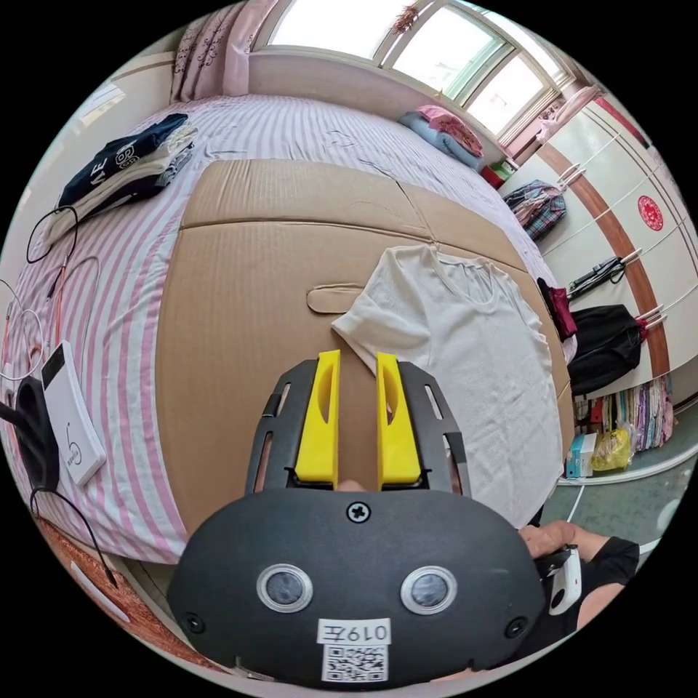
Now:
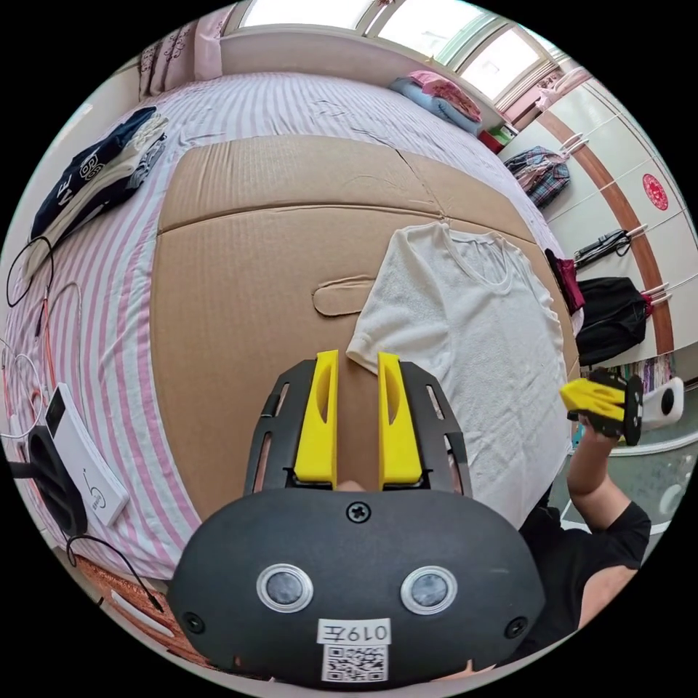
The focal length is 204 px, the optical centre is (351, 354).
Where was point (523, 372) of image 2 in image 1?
[507, 387]
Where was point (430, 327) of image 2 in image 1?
[412, 333]
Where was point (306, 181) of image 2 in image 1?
[312, 202]
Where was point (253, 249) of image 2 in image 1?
[261, 252]
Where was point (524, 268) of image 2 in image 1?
[512, 292]
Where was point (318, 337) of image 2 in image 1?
[309, 329]
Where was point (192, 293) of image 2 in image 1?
[203, 280]
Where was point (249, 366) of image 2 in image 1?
[244, 346]
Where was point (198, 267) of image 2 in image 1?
[211, 260]
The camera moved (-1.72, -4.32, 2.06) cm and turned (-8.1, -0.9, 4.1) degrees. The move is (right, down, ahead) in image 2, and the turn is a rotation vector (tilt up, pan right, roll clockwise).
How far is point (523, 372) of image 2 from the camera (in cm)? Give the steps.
In image 1: (507, 387)
Lens distortion: too large to triangulate
Estimated depth ≈ 33.6 cm
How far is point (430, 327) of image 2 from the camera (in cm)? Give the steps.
In image 1: (412, 333)
Lens distortion: small
Without the rotation = (412, 333) rotated by (8.1, 0.9, -4.1) degrees = (414, 298)
Shift in y = 298 - 327 = -29 px
Pixels from centre = 298 - 354 = -56 px
Depth = (focal length * move down - pixels from centre * move ahead) / shift = (204 * (-4.32) - (-56) * 2.06) / (-29) = (-881.28 - (-115.36)) / (-29) = -765.92 / (-29) = 26.4 cm
